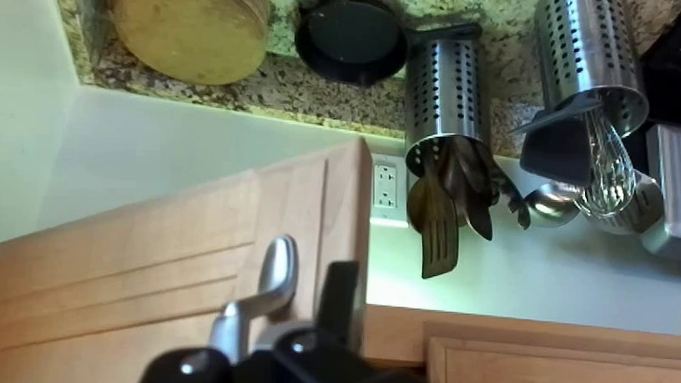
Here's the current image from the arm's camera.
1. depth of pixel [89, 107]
About 85 cm.
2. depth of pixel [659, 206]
About 73 cm.
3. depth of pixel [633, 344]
About 48 cm.
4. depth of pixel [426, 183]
About 82 cm.
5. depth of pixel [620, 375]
About 46 cm.
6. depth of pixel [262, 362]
About 12 cm.
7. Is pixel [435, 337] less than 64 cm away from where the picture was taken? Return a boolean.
True
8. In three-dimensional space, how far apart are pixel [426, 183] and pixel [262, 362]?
About 72 cm.
